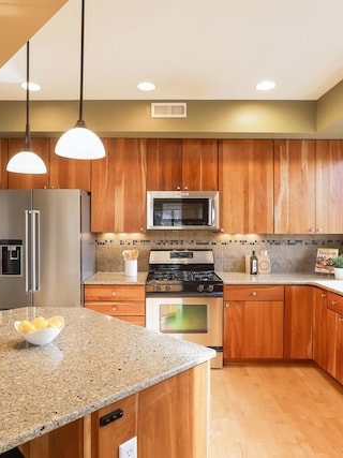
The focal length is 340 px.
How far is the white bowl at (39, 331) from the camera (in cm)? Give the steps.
Opposite edges: (14, 327), (64, 325)
Actual span: about 22.6 cm
Span in the image = sqrt((64 - 14)^2 + (327 - 325)^2) = 50 px
Depth = focal length * actual span / span in the image = 340 * 22.6 / 50 = 153.7 cm
